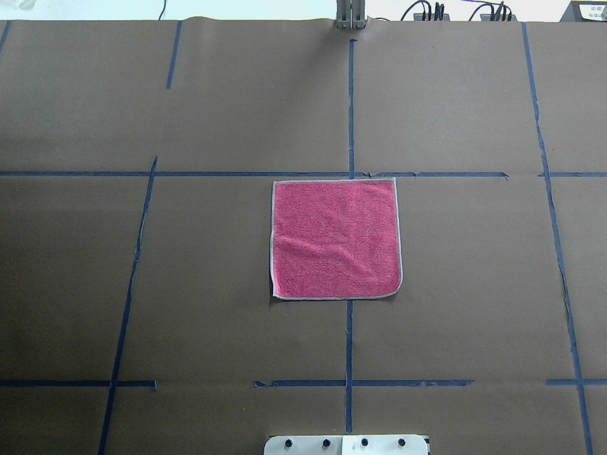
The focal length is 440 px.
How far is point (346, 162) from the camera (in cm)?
90.4
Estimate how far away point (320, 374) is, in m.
0.759
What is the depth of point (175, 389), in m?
0.751
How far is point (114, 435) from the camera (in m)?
0.724
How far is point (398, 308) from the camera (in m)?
0.801
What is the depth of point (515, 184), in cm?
89.3
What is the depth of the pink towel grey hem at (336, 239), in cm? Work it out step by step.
Real size ≈ 24.1 cm
Endpoints: (334, 179), (337, 299)
Size in pixels = √((337 - 334)² + (299 - 179)²) = 120 px
Distance = focal length × real size / size in pixels = 440 × 24.1 / 120 = 88.4 cm
